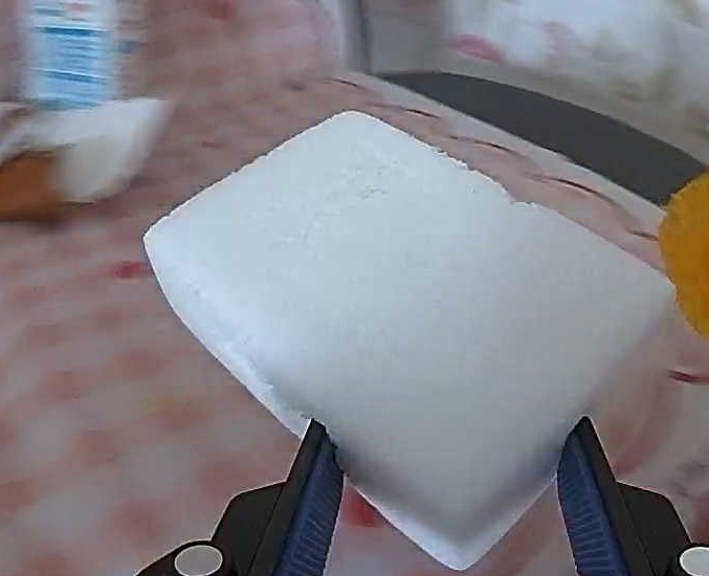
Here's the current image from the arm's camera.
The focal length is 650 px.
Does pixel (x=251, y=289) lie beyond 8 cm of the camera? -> Yes
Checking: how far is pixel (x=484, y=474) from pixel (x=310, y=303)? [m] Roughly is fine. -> Approx. 0.05 m
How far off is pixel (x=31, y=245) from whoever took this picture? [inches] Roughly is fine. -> Approx. 11 in
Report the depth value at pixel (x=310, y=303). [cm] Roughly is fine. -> Approx. 13 cm
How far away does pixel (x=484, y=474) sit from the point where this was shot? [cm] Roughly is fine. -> Approx. 10 cm
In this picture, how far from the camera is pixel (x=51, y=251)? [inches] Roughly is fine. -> Approx. 11 in
